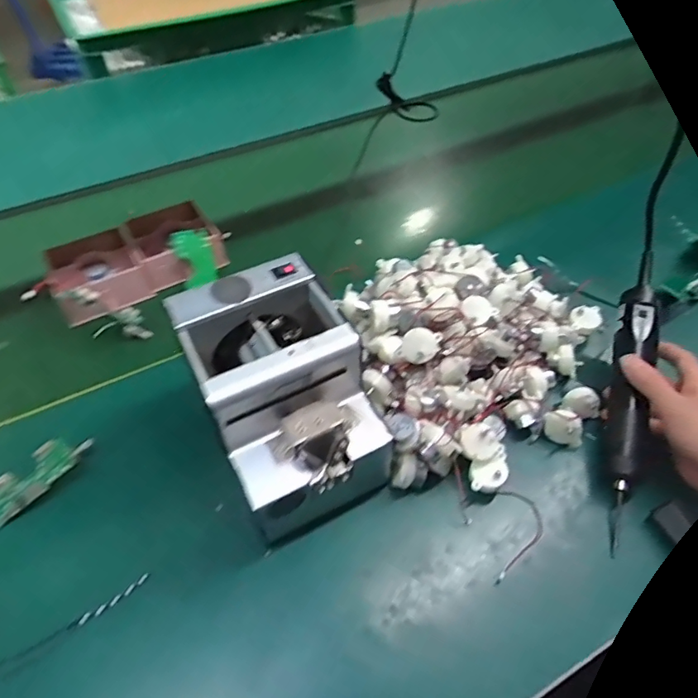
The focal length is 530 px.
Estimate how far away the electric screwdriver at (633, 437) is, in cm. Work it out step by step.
Edges: (642, 287), (612, 557)
Physical size parallel to the image plane ~ 25.6 cm
Apparent size = sqrt((642 - 612)**2 + (557 - 287)**2) = 272 px
Depth = focal length * physical size / apparent size = 530 * 25.6 / 272 = 49.9 cm
